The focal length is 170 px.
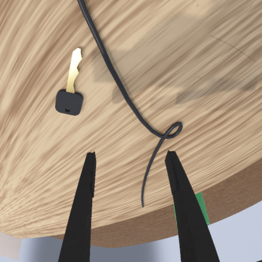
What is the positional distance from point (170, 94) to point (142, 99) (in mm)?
22

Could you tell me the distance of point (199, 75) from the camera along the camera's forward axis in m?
0.12

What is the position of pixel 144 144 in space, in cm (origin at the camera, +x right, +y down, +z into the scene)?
(1.3, 1.2, 16.3)

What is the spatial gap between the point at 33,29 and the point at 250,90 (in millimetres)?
176

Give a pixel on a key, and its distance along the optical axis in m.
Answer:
(70, 94), 0.115 m

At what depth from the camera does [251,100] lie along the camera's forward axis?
135mm

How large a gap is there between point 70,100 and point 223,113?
133 millimetres

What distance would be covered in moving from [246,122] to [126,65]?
139 mm

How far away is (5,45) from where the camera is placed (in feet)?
0.28

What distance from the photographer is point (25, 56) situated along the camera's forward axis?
93mm

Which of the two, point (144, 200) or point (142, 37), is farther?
point (144, 200)

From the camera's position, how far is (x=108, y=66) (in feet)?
0.34

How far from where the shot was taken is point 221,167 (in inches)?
8.28

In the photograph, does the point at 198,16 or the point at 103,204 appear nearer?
the point at 198,16

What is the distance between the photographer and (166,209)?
224.7cm

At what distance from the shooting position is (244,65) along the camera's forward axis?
4.34 inches

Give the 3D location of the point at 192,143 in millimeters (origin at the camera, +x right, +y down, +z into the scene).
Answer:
(63, 12, 169)
